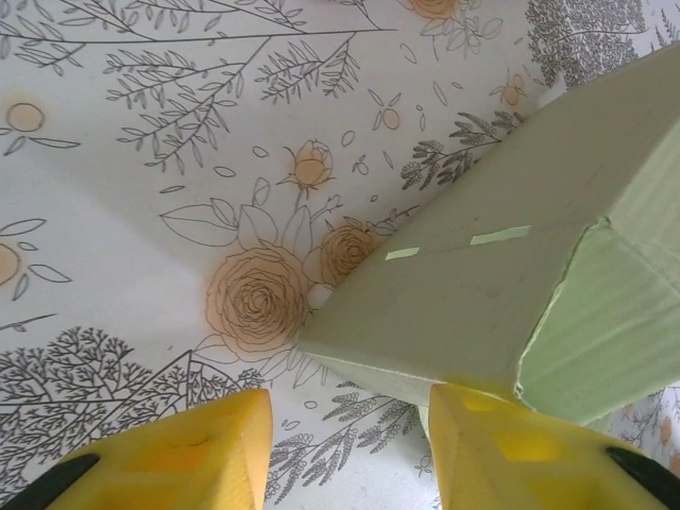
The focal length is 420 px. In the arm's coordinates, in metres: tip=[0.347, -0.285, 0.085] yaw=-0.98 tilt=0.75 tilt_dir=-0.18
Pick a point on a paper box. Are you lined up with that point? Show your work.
Paper box: pixel (529, 286)
Going straight down, the gripper lands at: (250, 362)
Gap right in the picture ≈ 0.034 m
Gap up in the picture ≈ 0.027 m
Picture right, in the arm's axes = (cos(yaw), sin(yaw)) = (cos(-0.98), sin(-0.98)) = (0.557, -0.830)
Picture up, in the arm's axes = (-sin(yaw), cos(yaw)) = (0.830, 0.557)
Move = gap right × picture right + gap up × picture up = 0.034 × (0.557, -0.830) + 0.027 × (0.830, 0.557) = (0.041, -0.013) m
Goal = tip + move = (0.347, -0.285) + (0.041, -0.013) = (0.388, -0.298) m
Length of the move = √(0.041² + (-0.013)²) = 0.043 m
Lined up (within 0.02 m)? 0.043 ≥ 0.02, so no
